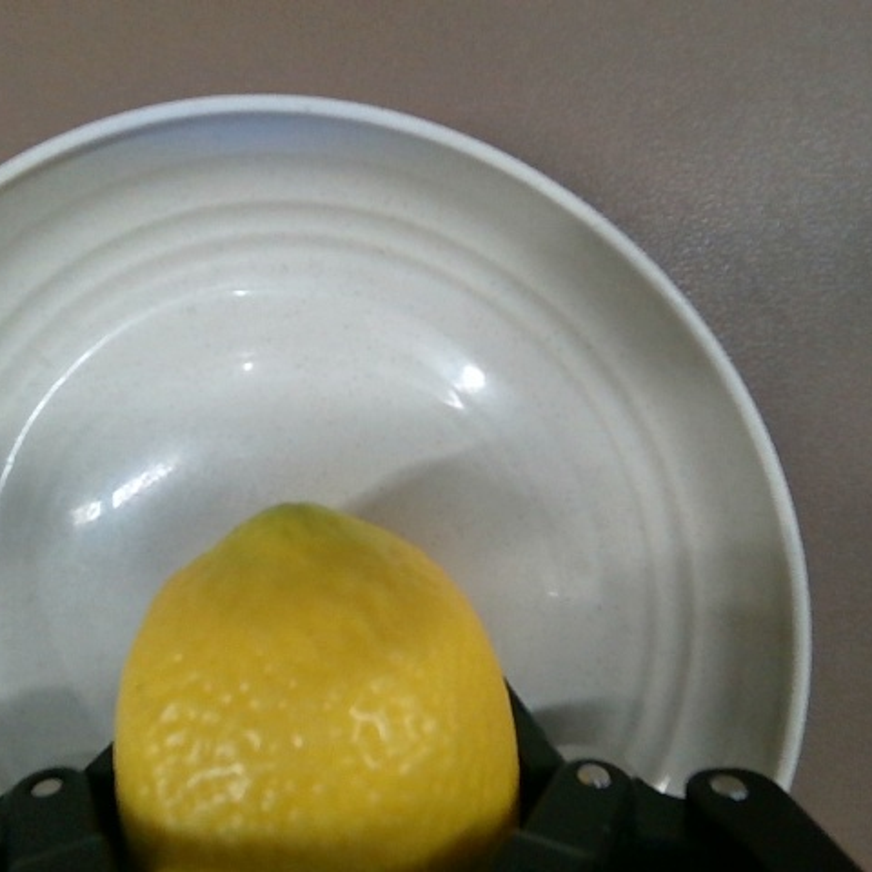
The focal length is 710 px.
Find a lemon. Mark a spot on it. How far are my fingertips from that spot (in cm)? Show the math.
Where the fingertips would meet: pixel (343, 695), depth ≈ 16.4 cm
Lemon: pixel (315, 722), depth ≈ 9.2 cm
Ahead = object depth - fingertip depth = 9.2 - 16.4 = -7.2 cm
Right of the fingertips ≈ 0.1 cm
Down from the fingertips ≈ -2.3 cm
Straight-line distance = √(ahead² + right² + down²) = √((-7.2)² + 0.1² + (-2.3)²) = 7.6 cm
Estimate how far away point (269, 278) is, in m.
0.140
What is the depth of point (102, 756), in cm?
11.7
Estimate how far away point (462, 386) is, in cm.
13.7
